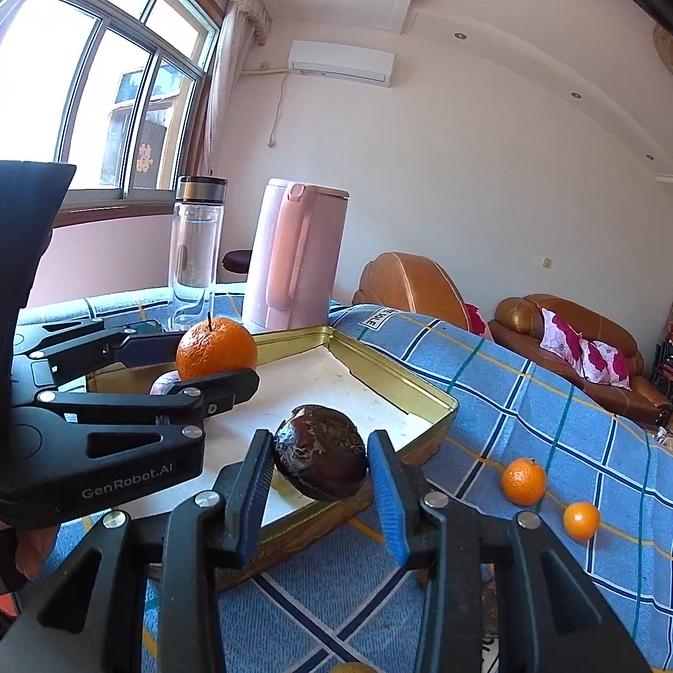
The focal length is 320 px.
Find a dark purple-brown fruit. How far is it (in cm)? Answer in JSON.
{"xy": [319, 447], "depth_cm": 10.6}
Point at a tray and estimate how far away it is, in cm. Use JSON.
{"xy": [293, 524], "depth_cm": 14.7}
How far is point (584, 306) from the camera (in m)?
2.282
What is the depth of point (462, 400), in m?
0.345
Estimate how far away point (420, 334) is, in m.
0.437
